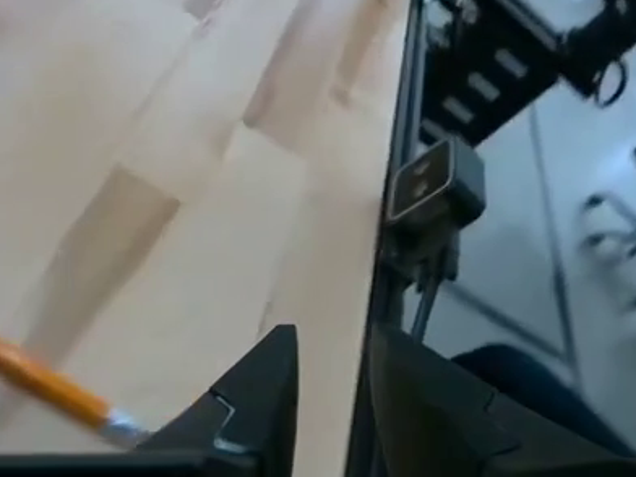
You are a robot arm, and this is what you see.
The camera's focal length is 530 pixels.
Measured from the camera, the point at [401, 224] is 284mm away.
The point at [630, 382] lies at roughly 2395mm from the camera.
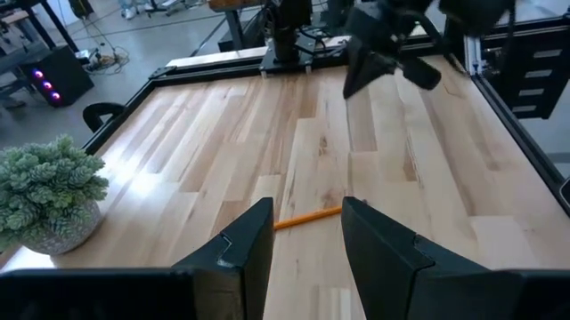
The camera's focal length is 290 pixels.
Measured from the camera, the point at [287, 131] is 513mm away.
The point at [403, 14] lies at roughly 338mm from the camera.
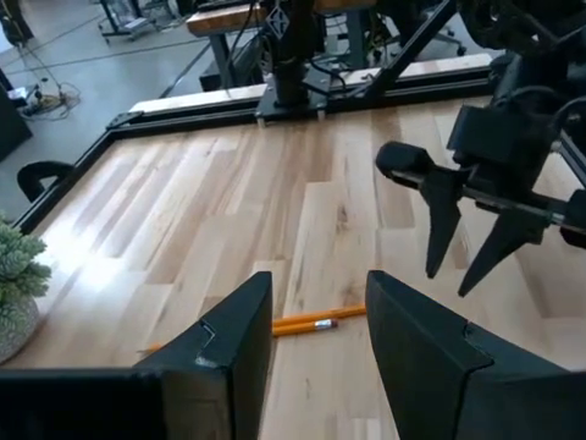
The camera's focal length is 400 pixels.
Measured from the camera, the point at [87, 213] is 593mm away.
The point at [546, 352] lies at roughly 302mm from the camera.
